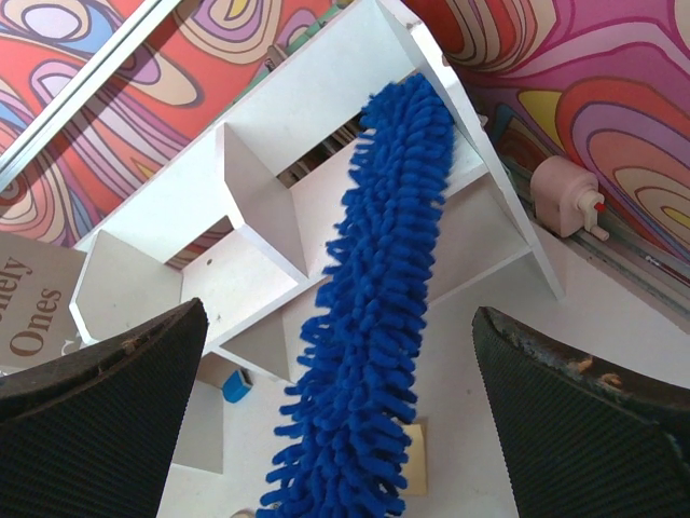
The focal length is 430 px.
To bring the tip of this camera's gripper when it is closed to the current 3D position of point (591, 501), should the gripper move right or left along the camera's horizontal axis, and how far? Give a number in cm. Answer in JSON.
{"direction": "right", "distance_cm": 4.9}

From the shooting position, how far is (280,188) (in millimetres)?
462

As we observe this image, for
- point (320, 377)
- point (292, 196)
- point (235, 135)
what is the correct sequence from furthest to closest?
point (292, 196), point (235, 135), point (320, 377)

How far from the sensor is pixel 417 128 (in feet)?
1.151

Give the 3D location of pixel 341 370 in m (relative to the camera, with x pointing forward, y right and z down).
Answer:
(0.269, -0.002, 0.067)

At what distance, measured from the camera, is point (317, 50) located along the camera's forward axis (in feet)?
1.254

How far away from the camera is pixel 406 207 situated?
0.318 meters

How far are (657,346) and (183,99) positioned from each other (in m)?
0.723

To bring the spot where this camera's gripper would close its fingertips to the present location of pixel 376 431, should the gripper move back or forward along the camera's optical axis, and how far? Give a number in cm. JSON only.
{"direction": "forward", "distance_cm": 10.0}

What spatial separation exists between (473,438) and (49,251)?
0.512 meters

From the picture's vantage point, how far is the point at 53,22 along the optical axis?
1.902 ft

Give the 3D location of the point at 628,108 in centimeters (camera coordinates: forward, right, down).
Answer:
(35.7, 24.0, -13.1)

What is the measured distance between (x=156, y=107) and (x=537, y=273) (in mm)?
624

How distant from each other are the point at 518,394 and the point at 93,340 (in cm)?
39.4

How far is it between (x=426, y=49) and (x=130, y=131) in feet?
1.893

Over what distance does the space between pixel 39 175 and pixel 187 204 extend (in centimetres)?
39.3

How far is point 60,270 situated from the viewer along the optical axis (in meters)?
0.454

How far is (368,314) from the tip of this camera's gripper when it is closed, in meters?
0.128

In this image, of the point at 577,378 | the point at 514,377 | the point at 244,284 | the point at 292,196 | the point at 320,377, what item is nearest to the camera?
the point at 577,378

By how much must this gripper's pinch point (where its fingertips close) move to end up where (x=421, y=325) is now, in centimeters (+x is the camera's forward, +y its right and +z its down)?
(12.7, 5.2, 2.3)

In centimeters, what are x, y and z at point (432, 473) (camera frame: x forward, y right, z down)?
(48.4, 10.2, 23.9)

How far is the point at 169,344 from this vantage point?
11.9cm

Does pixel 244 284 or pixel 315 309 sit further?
pixel 315 309

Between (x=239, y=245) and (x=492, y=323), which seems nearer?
(x=492, y=323)

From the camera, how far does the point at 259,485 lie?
617mm

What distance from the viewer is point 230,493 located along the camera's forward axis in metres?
0.638

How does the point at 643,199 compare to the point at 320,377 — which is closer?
the point at 320,377
